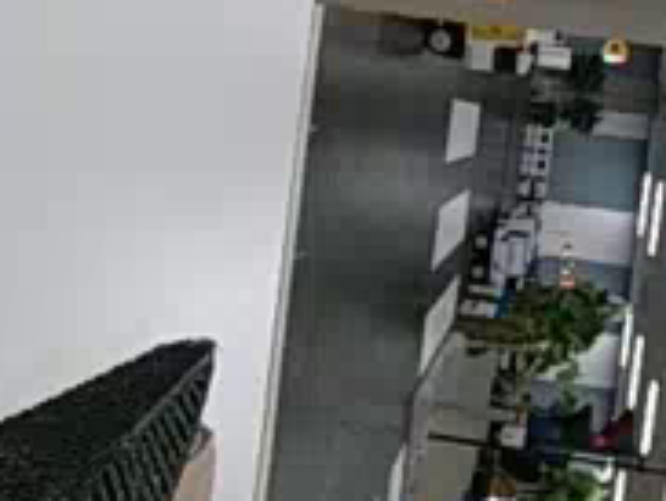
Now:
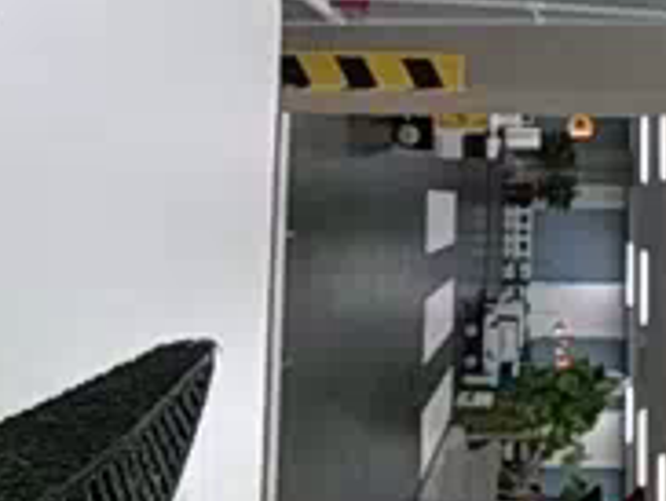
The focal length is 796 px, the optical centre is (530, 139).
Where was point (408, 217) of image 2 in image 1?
[431, 124]
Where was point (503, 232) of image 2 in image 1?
[522, 149]
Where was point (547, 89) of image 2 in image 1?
[590, 9]
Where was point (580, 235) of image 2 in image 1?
[597, 161]
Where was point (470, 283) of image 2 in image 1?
[485, 196]
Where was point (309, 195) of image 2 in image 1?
[336, 91]
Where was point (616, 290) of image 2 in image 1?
[628, 219]
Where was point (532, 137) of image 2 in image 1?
[563, 57]
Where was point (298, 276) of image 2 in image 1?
[318, 170]
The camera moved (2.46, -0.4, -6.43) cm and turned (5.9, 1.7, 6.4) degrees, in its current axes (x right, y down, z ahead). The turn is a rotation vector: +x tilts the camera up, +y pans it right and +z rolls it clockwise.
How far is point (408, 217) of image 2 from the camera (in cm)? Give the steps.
Match in image 1: (431, 124)
Lens distortion: small
Without the rotation = (431, 124) rotated by (-5.9, -1.7, -6.4) degrees = (410, 219)
Parallax in x = 410 - 408 = 2 px, too small to triangulate
Depth ≈ 604.4 cm
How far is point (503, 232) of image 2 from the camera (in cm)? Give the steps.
Match in image 1: (522, 149)
Lens distortion: small
Without the rotation = (522, 149) rotated by (-5.9, -1.7, -6.4) degrees = (504, 233)
Parallax in x = 504 - 503 = 1 px, too small to triangulate
Depth ≈ 904.5 cm
